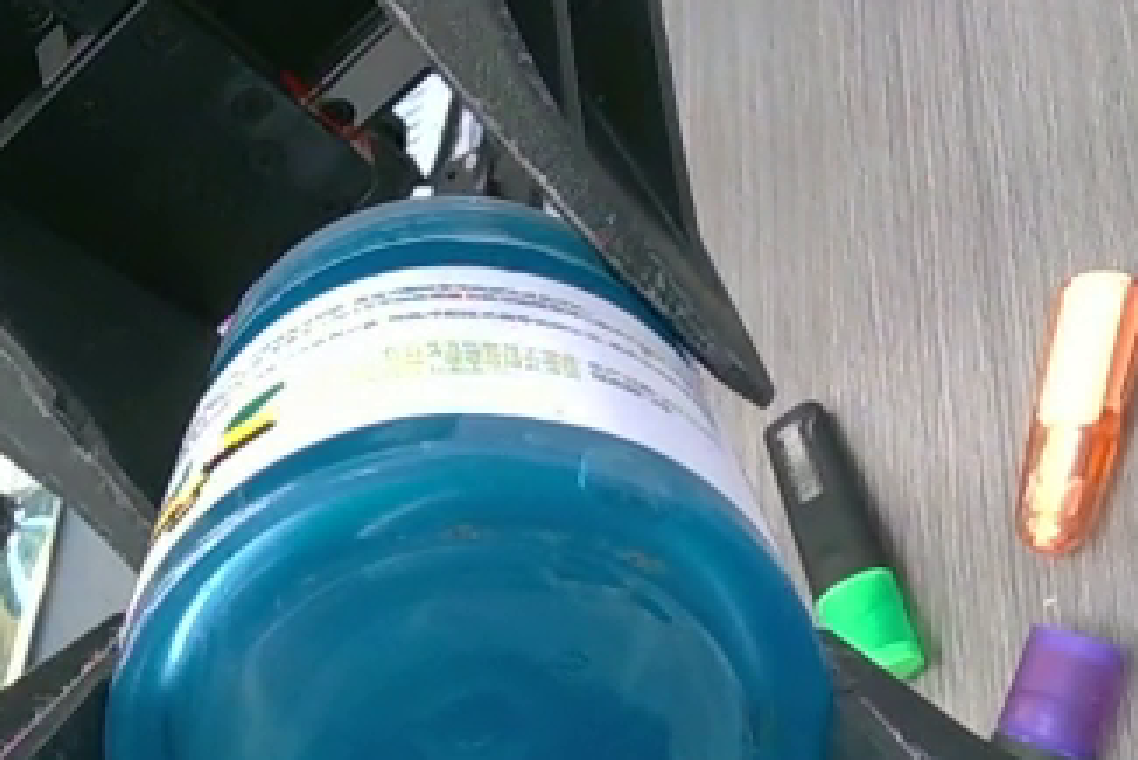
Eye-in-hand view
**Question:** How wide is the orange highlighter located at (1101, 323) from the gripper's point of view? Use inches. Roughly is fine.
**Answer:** 1 inch.

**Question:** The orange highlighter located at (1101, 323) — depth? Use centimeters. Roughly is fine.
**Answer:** 40 centimeters.

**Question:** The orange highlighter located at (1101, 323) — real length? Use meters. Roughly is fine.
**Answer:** 0.08 meters.

